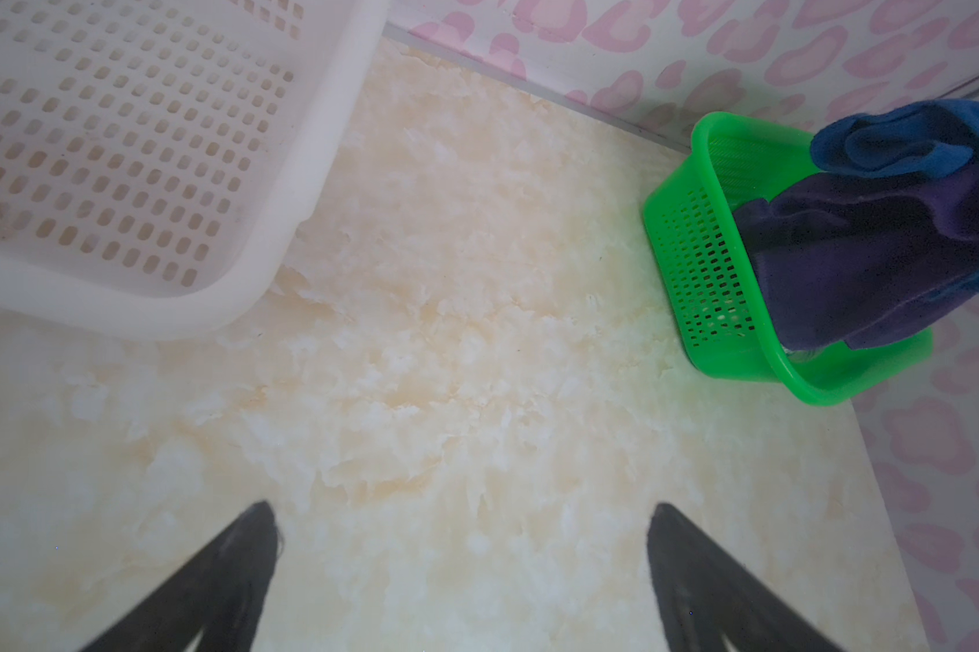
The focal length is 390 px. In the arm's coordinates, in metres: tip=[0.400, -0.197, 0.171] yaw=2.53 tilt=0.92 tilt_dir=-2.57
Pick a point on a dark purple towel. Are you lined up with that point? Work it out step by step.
Dark purple towel: pixel (856, 245)
Spot straight below the gripper: (333, 490)
Gap right in the image ≈ 0.388 m
Gap up in the image ≈ 0.172 m
Image right, in the arm's axes = (cos(yaw), sin(yaw)) = (cos(2.53), sin(2.53)) = (-0.819, 0.574)
Image up, in the arm's axes = (-sin(yaw), cos(yaw)) = (-0.574, -0.819)
Move = gap right × image right + gap up × image up = 0.388 × (-0.819, 0.574) + 0.172 × (-0.574, -0.819) = (-0.416, 0.082) m
Goal = tip + move = (0.400, -0.197) + (-0.416, 0.082) = (-0.016, -0.115) m
Distance to move = √((-0.416)² + 0.082²) = 0.424 m
Lined up (within 0.02 m)? 0.424 ≥ 0.02, so no
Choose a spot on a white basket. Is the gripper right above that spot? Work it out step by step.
White basket: pixel (138, 94)
Spot straight below the gripper: (333, 490)
Gap right in the image ≈ -0.139 m
Gap up in the image ≈ 0.212 m
Image right, in the arm's axes = (cos(yaw), sin(yaw)) = (cos(2.53), sin(2.53)) = (-0.819, 0.574)
Image up, in the arm's axes = (-sin(yaw), cos(yaw)) = (-0.574, -0.819)
Move = gap right × image right + gap up × image up = -0.139 × (-0.819, 0.574) + 0.212 × (-0.574, -0.819) = (-0.008, -0.253) m
Goal = tip + move = (0.400, -0.197) + (-0.008, -0.253) = (0.392, -0.450) m
Distance to move = √((-0.008)² + (-0.253)²) = 0.253 m
Lined up (within 0.02 m)? 0.253 ≥ 0.02, so no
